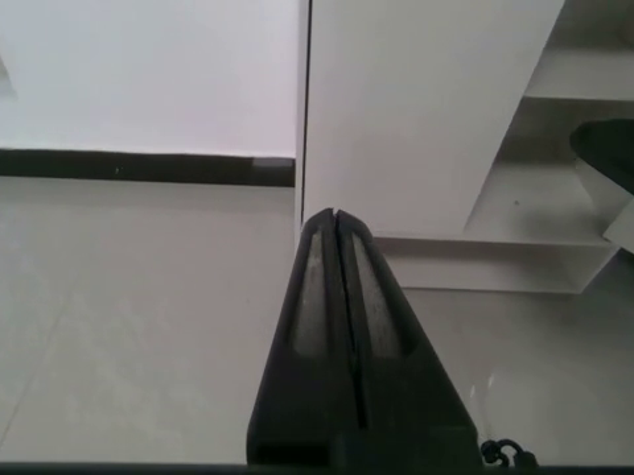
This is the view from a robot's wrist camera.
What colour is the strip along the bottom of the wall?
The strip is black.
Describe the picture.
A dark gripper points out over a pale, shiny floor towards a white wall with a dark strip along its base and a white cabinet with open shelves.
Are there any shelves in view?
Yes, there are open shelves on the right.
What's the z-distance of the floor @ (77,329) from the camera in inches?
Around 26.4 inches
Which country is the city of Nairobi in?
Kenya
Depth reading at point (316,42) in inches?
Around 17.4 inches
